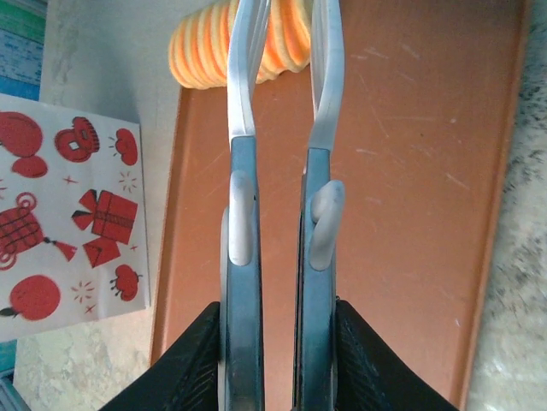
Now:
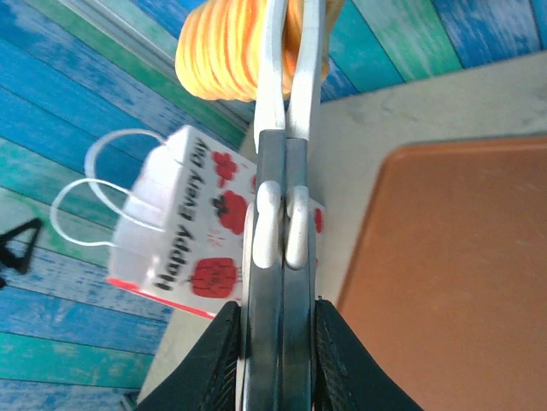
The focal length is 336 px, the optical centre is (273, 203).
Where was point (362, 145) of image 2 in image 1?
[168, 16]
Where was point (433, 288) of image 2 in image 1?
[261, 232]
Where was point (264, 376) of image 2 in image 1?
moved
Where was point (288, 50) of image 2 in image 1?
moved
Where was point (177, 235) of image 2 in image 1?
out of view
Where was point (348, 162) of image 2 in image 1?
[155, 48]
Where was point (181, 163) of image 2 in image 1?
out of view
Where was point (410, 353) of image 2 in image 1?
hidden
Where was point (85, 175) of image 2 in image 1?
out of view
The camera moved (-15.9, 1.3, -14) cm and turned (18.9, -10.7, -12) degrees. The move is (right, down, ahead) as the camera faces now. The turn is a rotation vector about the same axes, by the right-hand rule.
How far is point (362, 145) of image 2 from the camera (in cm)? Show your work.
Match in image 1: (168, 16)
Lens distortion: small
Corrected for the turn = (168, 16) rotated by (-18.9, 10.7, 12) degrees = (266, 137)
Disparity in x = 266 - 362 = -96 px
Pixels from centre = 266 - 273 = -7 px
Depth = (focal length · move right - pixels from centre · move ahead) / disparity = (336 · (-15.9) - (-7) · (-14)) / (-96) = (-5342.4 - 98) / (-96) = -5440.4 / (-96) = 56.7 cm
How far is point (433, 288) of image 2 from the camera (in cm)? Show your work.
Match in image 1: (261, 232)
Lens distortion: small
Corrected for the turn = (261, 232) rotated by (-18.9, 10.7, 12) degrees = (307, 355)
Disparity in x = 307 - 433 = -126 px
Pixels from centre = 307 - 273 = 34 px
Depth = (focal length · move right - pixels from centre · move ahead) / disparity = (336 · (-15.9) - 34 · (-14)) / (-126) = (-5342.4 - (-476)) / (-126) = -4866.4 / (-126) = 38.6 cm
